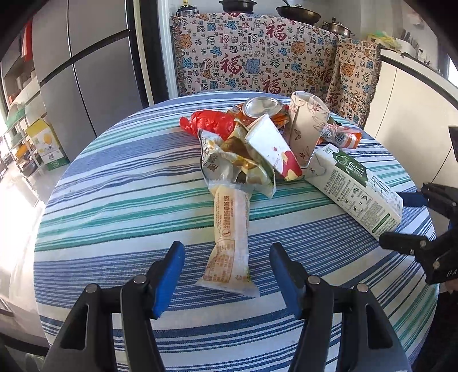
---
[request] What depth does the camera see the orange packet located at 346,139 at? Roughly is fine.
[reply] 22 cm
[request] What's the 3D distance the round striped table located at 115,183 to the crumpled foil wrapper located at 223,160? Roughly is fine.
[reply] 14 cm
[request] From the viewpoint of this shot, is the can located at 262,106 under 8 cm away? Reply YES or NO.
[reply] NO
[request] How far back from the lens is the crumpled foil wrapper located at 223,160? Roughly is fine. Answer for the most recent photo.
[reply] 15 cm
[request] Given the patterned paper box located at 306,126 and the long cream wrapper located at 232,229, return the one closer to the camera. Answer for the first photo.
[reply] The long cream wrapper
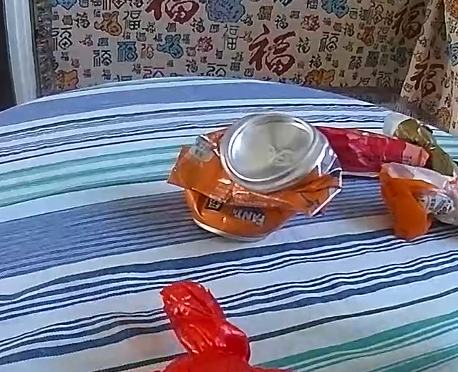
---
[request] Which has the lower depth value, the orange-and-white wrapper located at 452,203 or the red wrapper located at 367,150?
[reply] The orange-and-white wrapper
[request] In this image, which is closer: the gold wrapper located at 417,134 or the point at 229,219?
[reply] The point at 229,219
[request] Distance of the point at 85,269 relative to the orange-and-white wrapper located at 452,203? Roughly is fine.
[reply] 23 cm
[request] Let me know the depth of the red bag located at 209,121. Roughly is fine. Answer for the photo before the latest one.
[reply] 20 cm
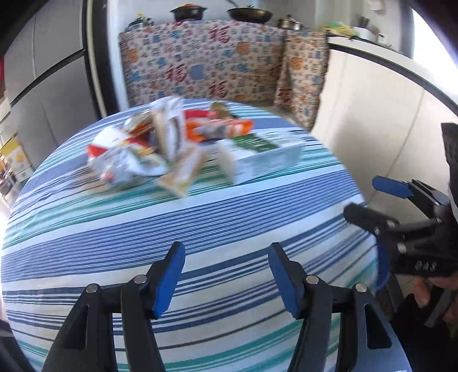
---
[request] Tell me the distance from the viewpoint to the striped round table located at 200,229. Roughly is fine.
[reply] 16 cm
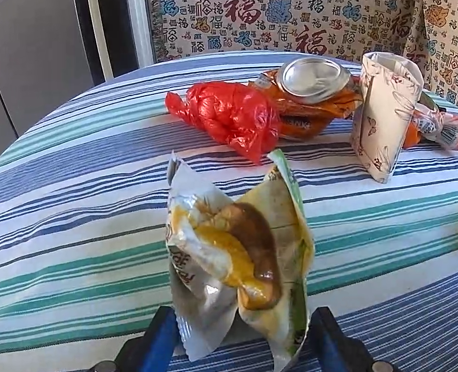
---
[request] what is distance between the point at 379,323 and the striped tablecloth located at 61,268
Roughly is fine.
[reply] 17 cm
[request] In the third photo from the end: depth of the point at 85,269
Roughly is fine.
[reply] 21 cm
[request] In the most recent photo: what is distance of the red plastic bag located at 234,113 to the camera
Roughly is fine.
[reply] 19 cm
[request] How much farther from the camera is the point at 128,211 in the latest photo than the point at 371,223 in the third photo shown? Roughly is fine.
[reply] 5 cm
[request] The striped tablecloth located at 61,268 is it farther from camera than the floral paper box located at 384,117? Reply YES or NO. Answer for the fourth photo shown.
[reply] NO
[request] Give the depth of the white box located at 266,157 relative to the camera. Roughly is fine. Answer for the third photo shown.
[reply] 19 cm
